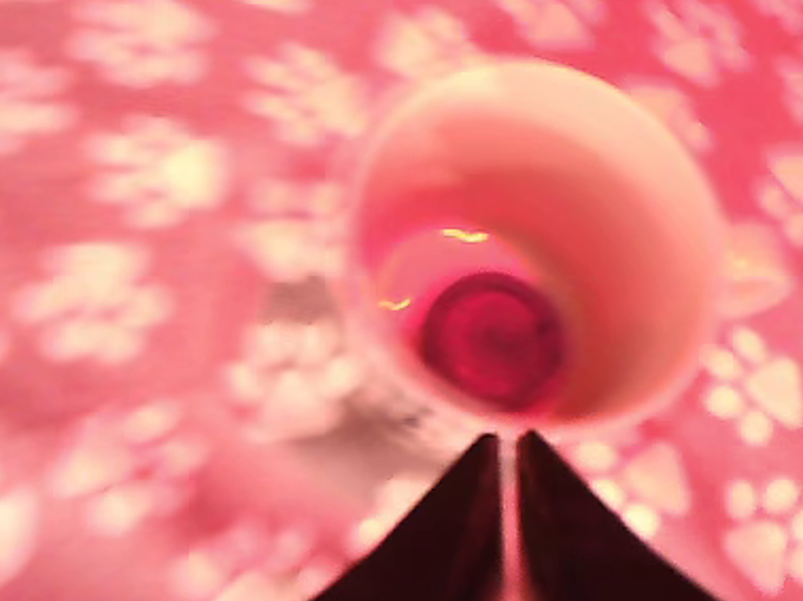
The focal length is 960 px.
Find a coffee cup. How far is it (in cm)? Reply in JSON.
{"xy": [634, 187], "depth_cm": 22.4}
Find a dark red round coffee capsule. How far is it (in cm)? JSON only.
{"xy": [496, 338], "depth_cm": 26.7}
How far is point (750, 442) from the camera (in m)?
0.27
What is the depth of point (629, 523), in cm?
25.7
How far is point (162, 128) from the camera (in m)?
0.27
